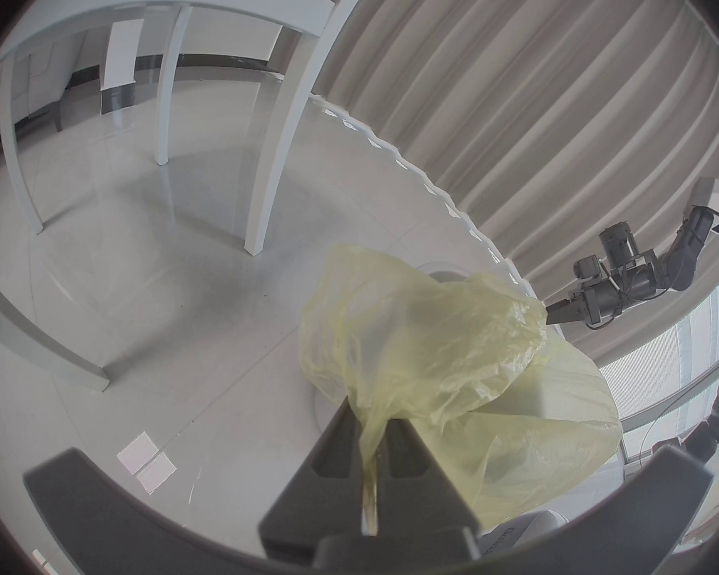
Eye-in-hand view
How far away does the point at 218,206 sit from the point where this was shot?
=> Approximately 407 millimetres
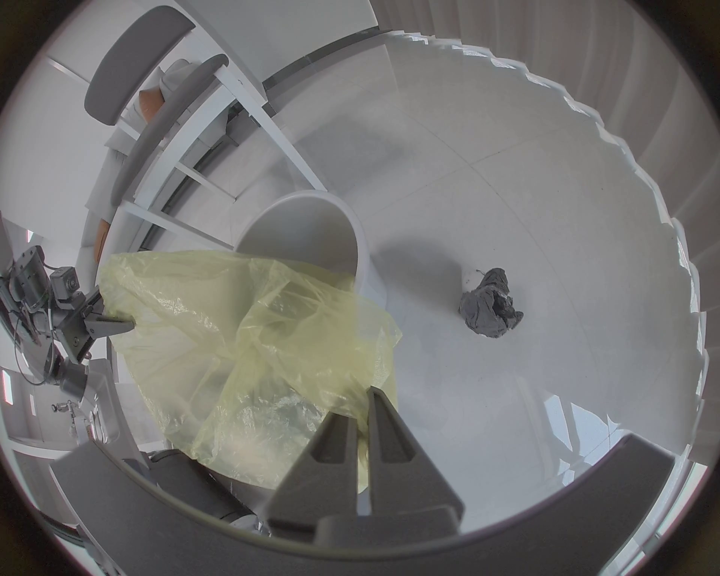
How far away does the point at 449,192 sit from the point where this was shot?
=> Approximately 424 millimetres
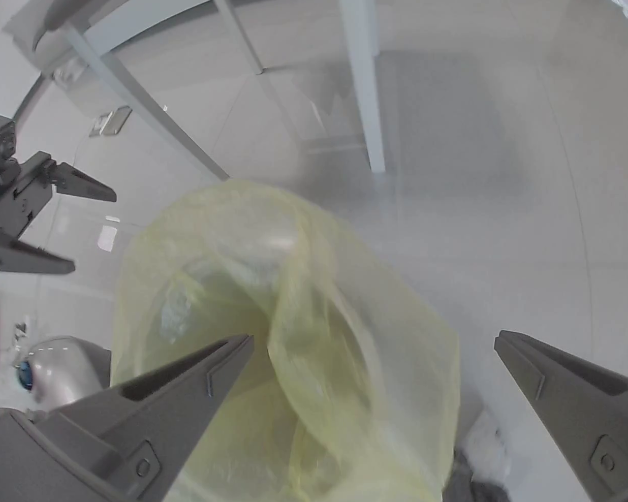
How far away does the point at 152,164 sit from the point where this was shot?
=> Approximately 687 millimetres
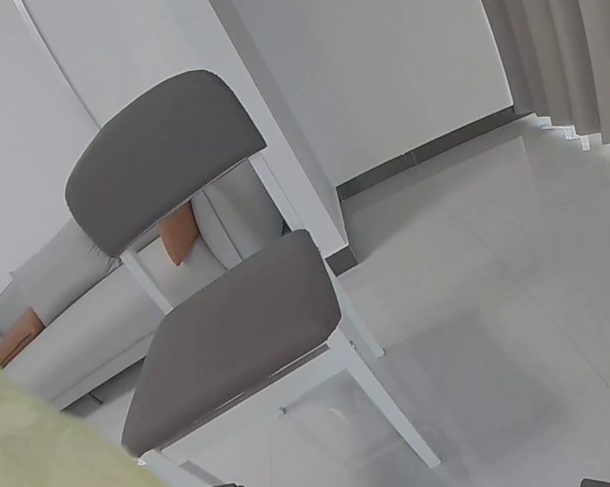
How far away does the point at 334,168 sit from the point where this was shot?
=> Approximately 1986 millimetres
